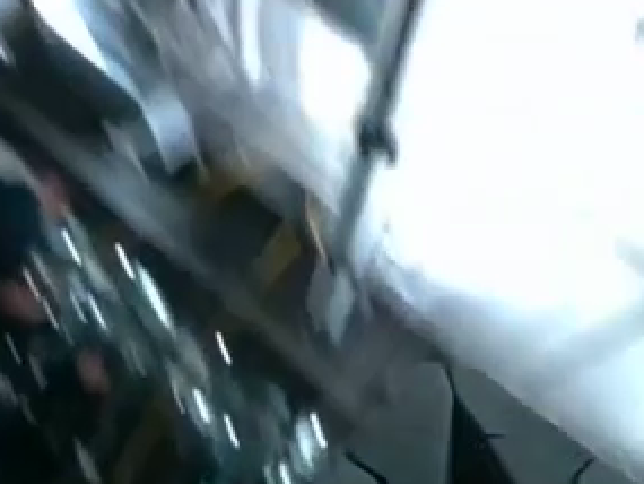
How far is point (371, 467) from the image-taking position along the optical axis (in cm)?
7.2

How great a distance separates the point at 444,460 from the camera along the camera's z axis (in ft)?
0.24

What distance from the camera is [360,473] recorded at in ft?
0.23

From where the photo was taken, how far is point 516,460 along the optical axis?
0.234 feet

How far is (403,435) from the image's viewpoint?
0.260 ft

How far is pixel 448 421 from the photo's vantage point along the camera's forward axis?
0.08 meters
